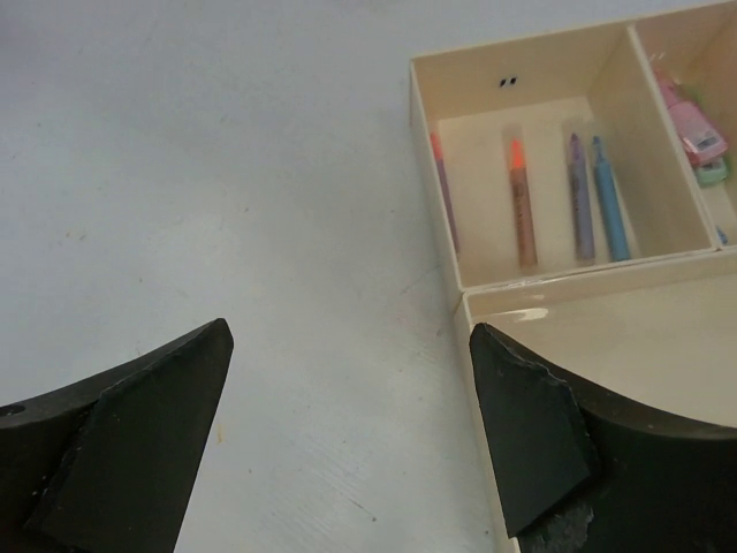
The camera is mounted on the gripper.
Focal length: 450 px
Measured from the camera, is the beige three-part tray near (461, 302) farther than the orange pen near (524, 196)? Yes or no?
no

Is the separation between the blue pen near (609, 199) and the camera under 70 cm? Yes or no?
yes

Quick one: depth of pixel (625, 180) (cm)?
32.9 cm

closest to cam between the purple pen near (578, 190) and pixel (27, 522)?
pixel (27, 522)

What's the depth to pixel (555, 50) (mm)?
309 mm

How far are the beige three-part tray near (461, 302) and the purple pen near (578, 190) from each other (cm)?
14.4 cm

